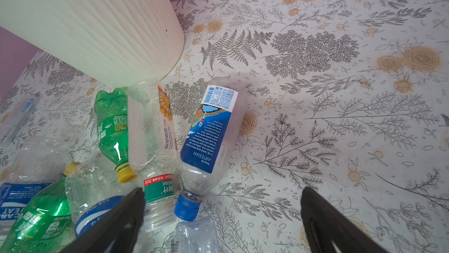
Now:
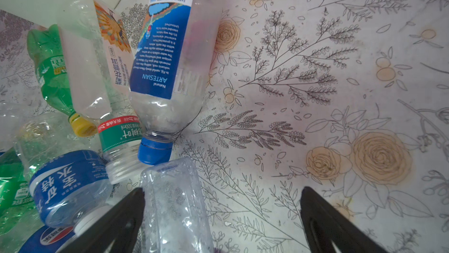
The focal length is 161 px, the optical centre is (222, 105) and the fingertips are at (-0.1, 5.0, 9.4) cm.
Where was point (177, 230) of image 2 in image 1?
out of view
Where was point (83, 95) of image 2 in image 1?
[139, 154]
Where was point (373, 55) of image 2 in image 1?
[346, 160]
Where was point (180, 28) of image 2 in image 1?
[223, 126]
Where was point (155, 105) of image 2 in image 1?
[199, 176]
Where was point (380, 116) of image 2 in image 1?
[352, 207]
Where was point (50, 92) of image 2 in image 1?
[107, 143]
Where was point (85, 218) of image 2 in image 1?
out of view
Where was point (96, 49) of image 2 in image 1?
[154, 120]
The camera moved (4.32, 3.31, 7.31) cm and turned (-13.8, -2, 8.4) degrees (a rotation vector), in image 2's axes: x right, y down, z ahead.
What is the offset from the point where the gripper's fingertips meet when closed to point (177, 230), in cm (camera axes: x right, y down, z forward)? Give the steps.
In image 1: out of view, so can't triangulate
Estimated depth ≈ 13.1 cm
Right of the camera ≈ -3.6 cm
Down from the camera ≈ 9.5 cm
From the fingertips = (right, down, depth) − fingertips = (-3.6, 9.5, 13.1) − (-0.1, 5.0, 9.4) = (-3.5, 4.5, 3.7) cm
If I closed now, would that point be between the fingertips? no
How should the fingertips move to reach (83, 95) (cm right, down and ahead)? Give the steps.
In image 1: (139, 154)
Lens distortion: small
Without the rotation = (139, 154) rotated by (13.8, 2, -8.4) degrees = (155, 124)
Parallax in x = 155 − 83 = 72 px
Pixels from centre = 155 − 222 = -67 px
Depth = (focal length × move right − pixels from centre × move ahead) / parallax = (161 × 4.32 − (-67) × 7.31) / 72 = (695.52 − (-489.77)) / 72 = 1185.29 / 72 = 16.5 cm
Right of the camera = (x − centre x) × depth / focal length = (83 − 222) × 16.5 / 161 = -14.2 cm
Down from the camera = (y − centre y) × depth / focal length = (95 − 105) × 16.5 / 161 = -1.0 cm
From the fingertips = (right, down, depth) − fingertips = (-14.2, -1.0, 16.5) − (-0.1, 5.0, 9.4) = (-14.1, -6.0, 7.1) cm
If I closed now, would that point be between the fingertips? no
